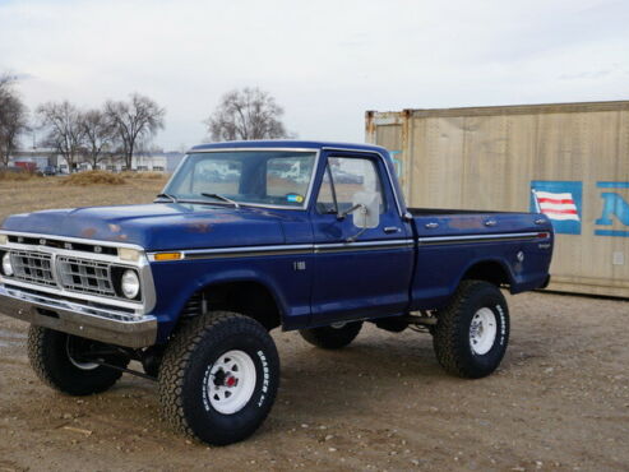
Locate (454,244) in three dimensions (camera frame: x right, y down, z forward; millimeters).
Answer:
(1190, 70, 6571)

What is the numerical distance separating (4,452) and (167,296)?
142 centimetres

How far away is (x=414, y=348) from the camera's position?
8.07m

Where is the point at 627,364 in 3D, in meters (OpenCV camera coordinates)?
(2.98, 1.22, 7.38)

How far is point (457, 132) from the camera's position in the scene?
477 inches

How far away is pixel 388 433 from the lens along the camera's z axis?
5.28 m

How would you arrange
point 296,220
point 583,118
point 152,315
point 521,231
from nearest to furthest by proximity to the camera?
point 152,315 → point 296,220 → point 521,231 → point 583,118

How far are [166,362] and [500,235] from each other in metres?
3.48

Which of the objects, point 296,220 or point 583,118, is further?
point 583,118

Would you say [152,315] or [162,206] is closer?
[152,315]

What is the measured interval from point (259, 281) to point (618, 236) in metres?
7.43

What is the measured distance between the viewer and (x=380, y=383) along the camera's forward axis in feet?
21.9

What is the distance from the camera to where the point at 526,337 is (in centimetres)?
864

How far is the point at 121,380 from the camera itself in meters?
6.52

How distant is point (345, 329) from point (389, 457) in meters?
3.04

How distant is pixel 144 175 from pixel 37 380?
5338 centimetres

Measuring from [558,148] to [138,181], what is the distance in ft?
109

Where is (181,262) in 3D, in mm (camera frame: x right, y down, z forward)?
(-792, 156, 4631)

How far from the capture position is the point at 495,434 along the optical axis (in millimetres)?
5294

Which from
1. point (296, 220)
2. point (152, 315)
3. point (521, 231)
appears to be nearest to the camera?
point (152, 315)

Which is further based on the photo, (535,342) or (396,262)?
(535,342)

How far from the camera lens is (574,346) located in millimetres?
8165

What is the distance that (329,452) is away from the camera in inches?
192
